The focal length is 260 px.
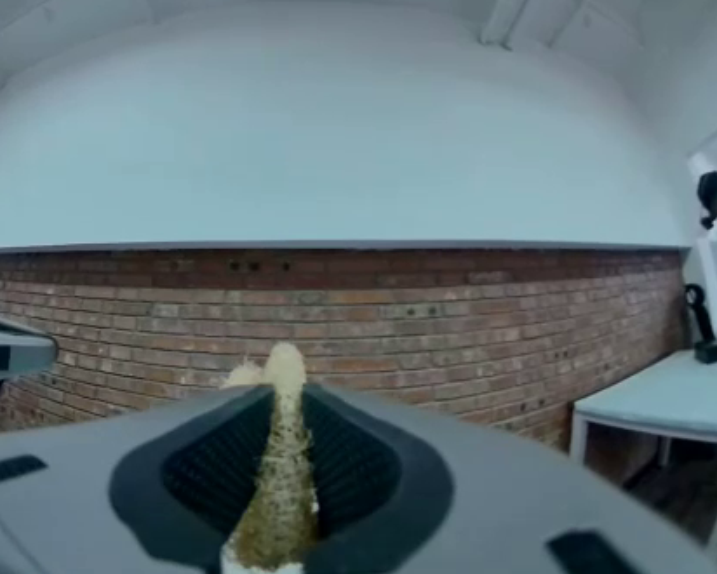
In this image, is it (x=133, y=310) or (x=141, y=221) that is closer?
(x=141, y=221)

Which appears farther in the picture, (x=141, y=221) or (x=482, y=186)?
(x=482, y=186)

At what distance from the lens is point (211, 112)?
31.96 inches

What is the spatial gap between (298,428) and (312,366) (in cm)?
80.6

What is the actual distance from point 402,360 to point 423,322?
0.156 m

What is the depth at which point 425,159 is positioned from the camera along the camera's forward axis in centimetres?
95.5

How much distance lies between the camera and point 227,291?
33.66 inches

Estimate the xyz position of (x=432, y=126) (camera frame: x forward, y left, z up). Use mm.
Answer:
(998, -338, 655)

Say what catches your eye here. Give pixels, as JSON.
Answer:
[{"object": "sponge", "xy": [279, 473]}]

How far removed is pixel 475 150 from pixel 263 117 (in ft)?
2.908

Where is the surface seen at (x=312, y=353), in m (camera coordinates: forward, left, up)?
(0.884, 0.150, -0.230)

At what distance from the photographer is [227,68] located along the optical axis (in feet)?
2.829

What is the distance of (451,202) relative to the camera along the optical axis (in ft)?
3.088

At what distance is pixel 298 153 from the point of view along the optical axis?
854 millimetres

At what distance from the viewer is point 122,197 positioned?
687 mm

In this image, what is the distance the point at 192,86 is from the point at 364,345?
4.360 feet

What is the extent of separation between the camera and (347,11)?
1.083 m
